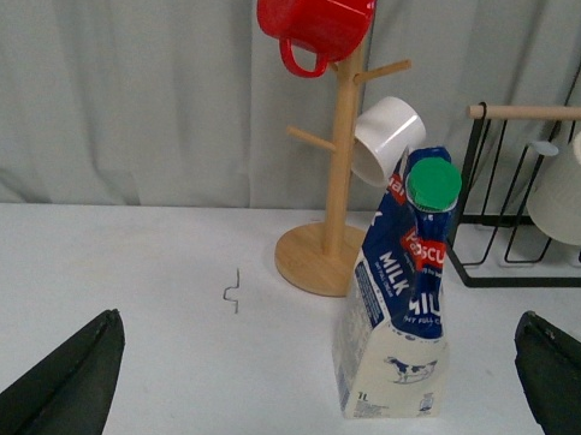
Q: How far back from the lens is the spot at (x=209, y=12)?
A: Approx. 0.477m
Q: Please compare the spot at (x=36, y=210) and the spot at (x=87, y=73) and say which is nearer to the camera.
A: The spot at (x=87, y=73)
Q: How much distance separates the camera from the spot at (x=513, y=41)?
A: Approx. 0.519m
